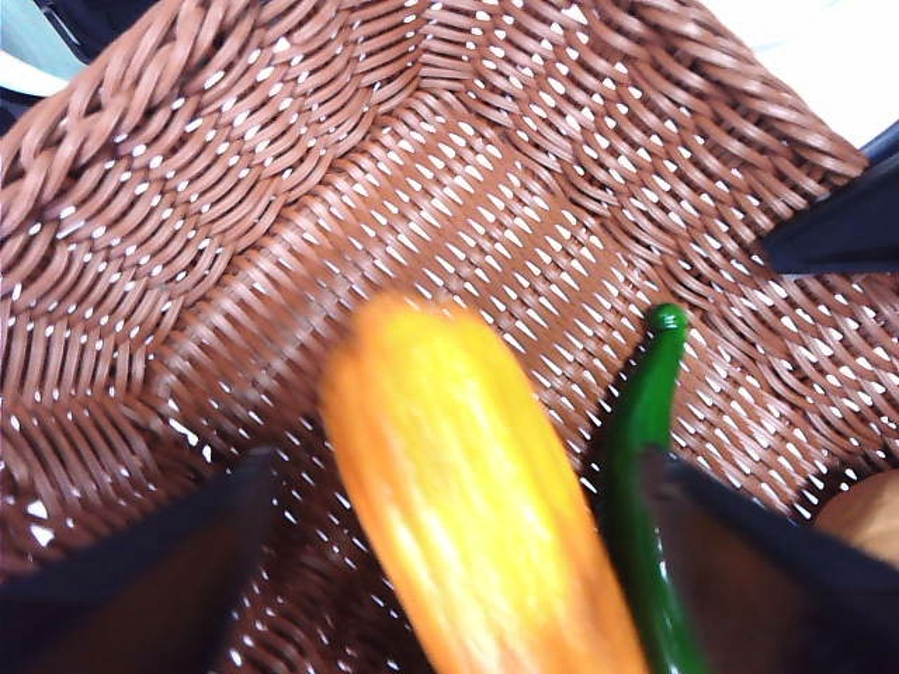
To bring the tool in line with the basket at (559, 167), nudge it right.
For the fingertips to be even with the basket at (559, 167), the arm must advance 10.3cm.
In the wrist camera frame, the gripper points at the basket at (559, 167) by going up.
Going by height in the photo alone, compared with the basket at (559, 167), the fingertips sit lower.
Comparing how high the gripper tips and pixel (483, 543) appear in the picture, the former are higher.
